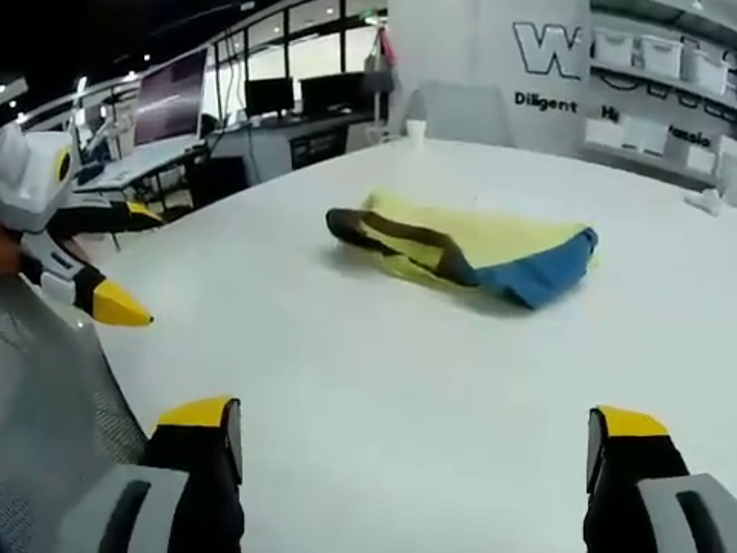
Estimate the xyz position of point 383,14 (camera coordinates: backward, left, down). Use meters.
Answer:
(-2.774, -0.063, -2.916)

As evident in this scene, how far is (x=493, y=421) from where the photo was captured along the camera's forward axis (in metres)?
0.191

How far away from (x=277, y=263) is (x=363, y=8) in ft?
12.928

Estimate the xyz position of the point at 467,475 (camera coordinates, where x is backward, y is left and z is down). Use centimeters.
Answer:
(-16.1, -5.5, 12.0)

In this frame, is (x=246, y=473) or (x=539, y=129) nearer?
(x=246, y=473)

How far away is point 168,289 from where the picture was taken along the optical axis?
36.0 centimetres

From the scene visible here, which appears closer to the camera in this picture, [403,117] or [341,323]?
[341,323]

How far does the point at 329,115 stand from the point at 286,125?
0.409 m

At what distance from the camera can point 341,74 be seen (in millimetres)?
3143

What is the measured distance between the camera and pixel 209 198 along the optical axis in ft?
8.304

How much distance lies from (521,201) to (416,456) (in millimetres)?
490

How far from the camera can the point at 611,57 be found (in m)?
1.214

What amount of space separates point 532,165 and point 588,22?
4.982 feet

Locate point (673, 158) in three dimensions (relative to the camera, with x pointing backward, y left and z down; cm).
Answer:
(-133.5, -200.3, -76.6)

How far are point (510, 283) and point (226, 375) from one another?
26.6 cm

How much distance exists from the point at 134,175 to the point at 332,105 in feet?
8.541

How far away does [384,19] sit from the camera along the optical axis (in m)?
2.793

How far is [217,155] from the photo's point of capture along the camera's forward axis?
2.560 metres

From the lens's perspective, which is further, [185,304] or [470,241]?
[470,241]

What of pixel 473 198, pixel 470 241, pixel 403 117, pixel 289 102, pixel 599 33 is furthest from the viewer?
pixel 289 102

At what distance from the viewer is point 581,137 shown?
162.9 centimetres

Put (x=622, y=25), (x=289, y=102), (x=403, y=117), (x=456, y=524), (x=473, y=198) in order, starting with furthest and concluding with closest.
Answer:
(x=289, y=102) → (x=403, y=117) → (x=622, y=25) → (x=473, y=198) → (x=456, y=524)

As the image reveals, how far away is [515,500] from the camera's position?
0.461 ft
